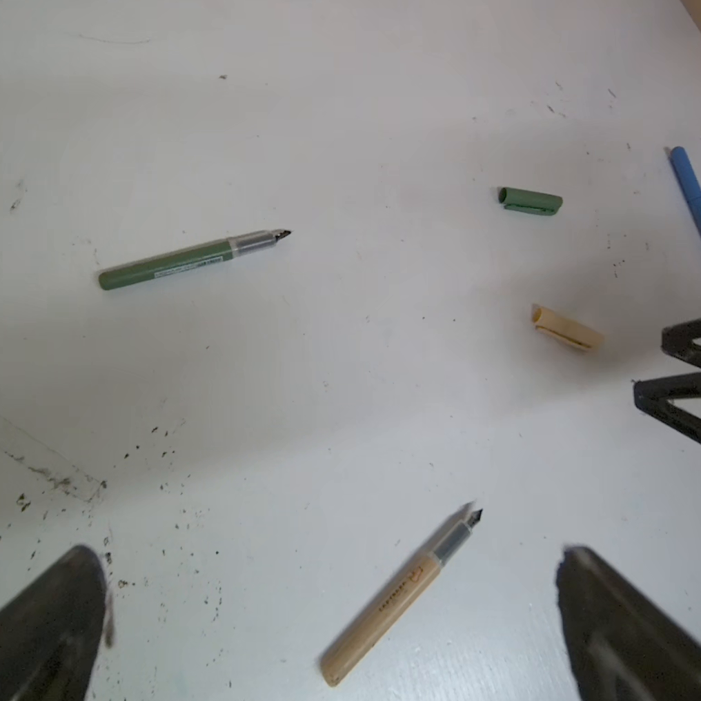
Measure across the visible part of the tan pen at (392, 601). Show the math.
Actual size ≈ 12.1 cm
Edge pixels: (323, 676), (478, 509)
Size in the image = sqrt((478 - 323)^2 + (676 - 509)^2) = 228 px
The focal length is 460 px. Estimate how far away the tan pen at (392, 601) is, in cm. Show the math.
Distance from the camera = focal length * actual size / size in the image = 460 * 12.1 / 228 = 24.4 cm
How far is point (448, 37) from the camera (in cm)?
45.6
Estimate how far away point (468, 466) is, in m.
0.30
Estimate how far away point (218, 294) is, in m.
0.29
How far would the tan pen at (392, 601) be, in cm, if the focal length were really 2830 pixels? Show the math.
Distance from the camera = focal length * actual size / size in the image = 2830 * 12.1 / 228 = 150.2 cm
